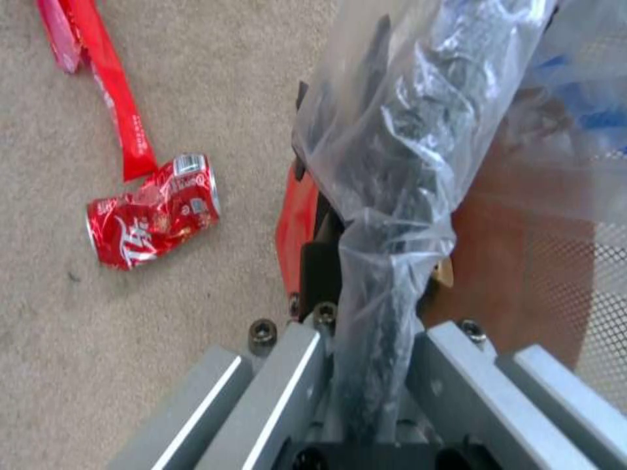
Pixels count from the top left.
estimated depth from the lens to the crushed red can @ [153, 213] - 0.338 metres
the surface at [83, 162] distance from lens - 0.343 metres
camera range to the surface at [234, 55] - 0.406 metres
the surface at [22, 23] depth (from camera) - 0.330 metres
